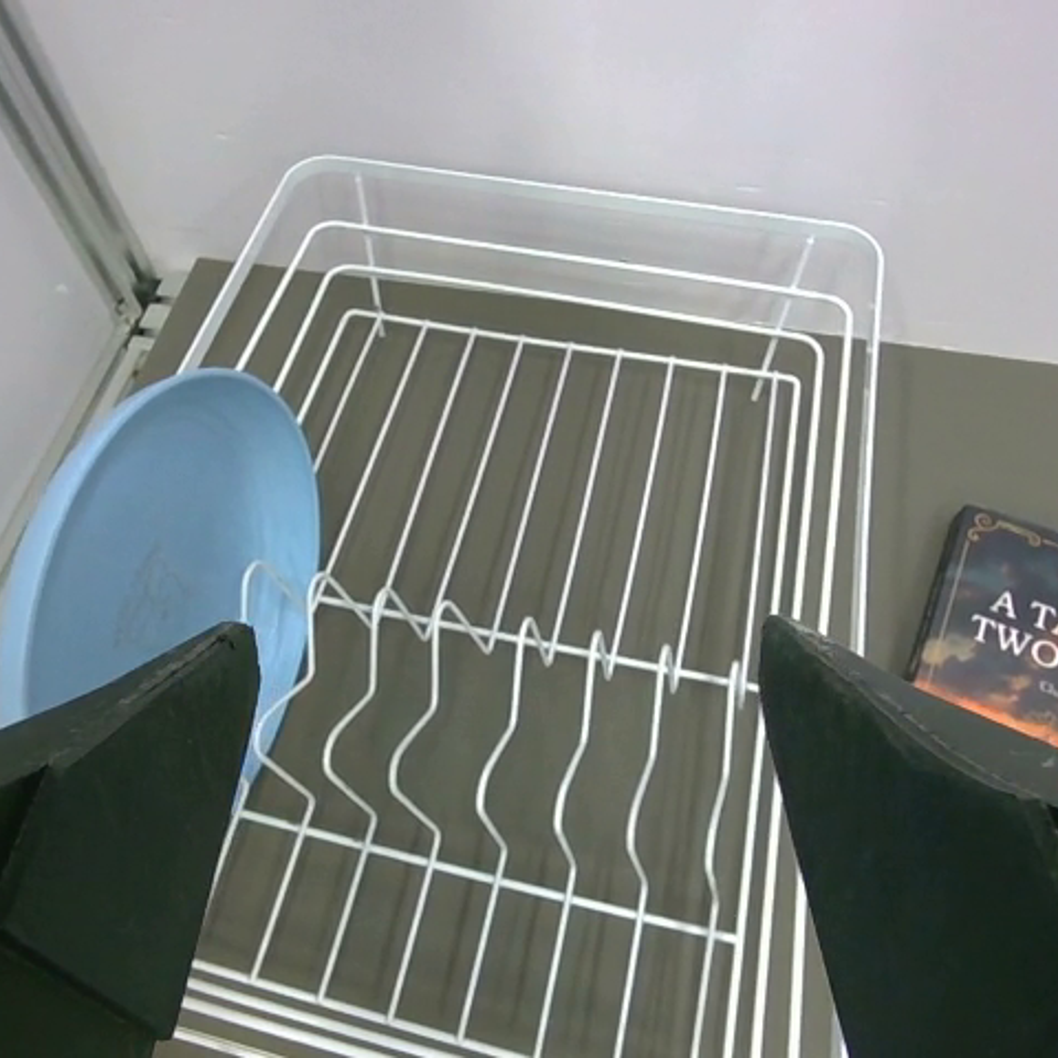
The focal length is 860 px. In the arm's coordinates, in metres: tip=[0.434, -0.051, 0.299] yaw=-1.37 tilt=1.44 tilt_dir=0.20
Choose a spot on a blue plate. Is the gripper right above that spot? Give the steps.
Blue plate: pixel (190, 486)
Where the gripper would land: (513, 907)
Gap right in the image ~ -0.127 m
Gap up in the image ~ 0.137 m
Image right, in the arm's axes = (cos(yaw), sin(yaw)) = (cos(-1.37), sin(-1.37)) = (0.199, -0.980)
Image up, in the arm's axes = (-sin(yaw), cos(yaw)) = (0.980, 0.199)
Move = gap right * image right + gap up * image up = -0.127 * (0.199, -0.980) + 0.137 * (0.980, 0.199) = (0.109, 0.152) m
Target = tip + move = (0.434, -0.051) + (0.109, 0.152) = (0.543, 0.101) m
Length of the move = sqrt(0.109**2 + 0.152**2) = 0.187 m
Lined up (within 0.02 m)? 0.187 >= 0.02, so no
